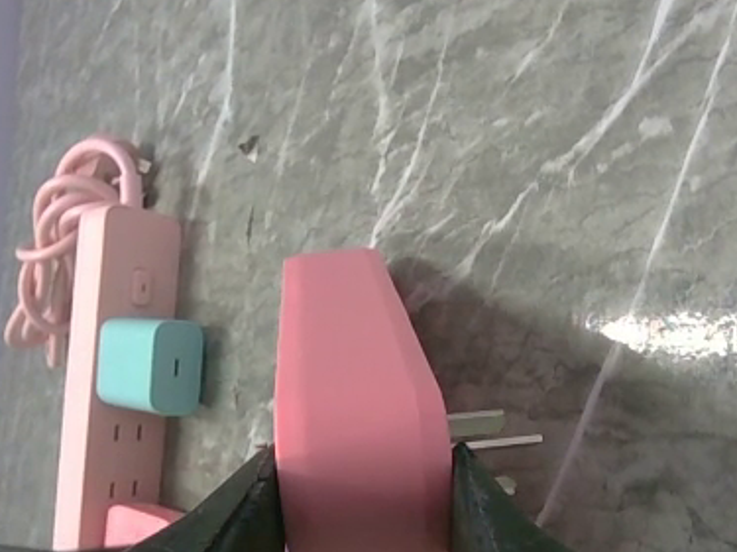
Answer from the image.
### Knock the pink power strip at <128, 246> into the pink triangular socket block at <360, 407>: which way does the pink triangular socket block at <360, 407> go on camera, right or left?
Right.

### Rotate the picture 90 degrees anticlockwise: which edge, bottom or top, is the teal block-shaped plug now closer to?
Bottom.

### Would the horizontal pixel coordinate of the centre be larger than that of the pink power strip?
Yes.

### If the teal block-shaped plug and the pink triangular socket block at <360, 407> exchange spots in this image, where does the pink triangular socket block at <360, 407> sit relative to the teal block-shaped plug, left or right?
Left.

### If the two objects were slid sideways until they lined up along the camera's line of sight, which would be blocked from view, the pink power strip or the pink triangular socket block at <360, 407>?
The pink power strip.

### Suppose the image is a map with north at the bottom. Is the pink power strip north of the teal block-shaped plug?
No.

